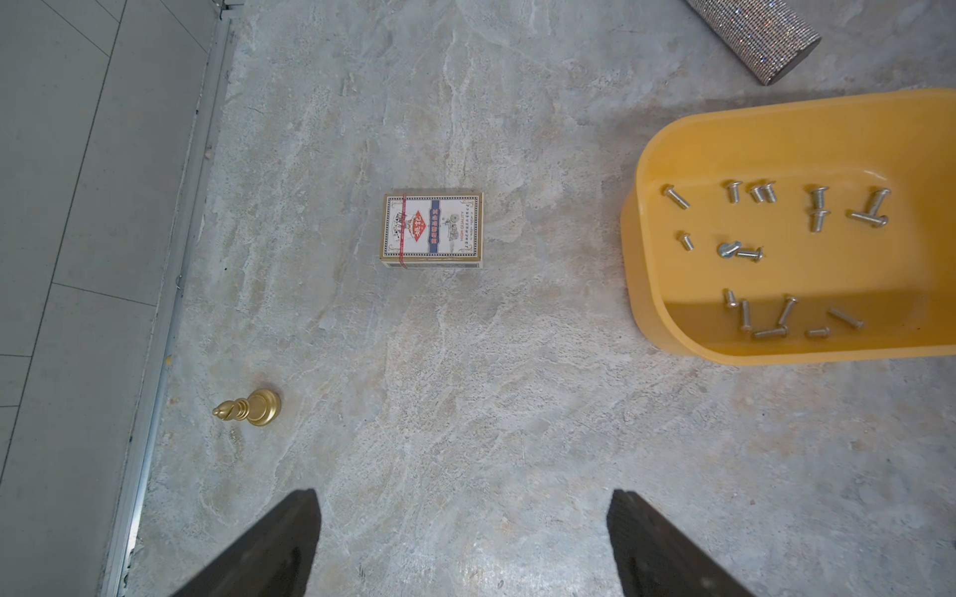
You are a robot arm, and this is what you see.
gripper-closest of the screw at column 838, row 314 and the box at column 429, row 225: box
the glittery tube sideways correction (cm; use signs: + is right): +24.3
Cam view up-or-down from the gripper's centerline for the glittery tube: up
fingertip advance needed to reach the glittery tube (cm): 27.6
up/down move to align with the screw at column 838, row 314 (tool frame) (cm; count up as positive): -2.7
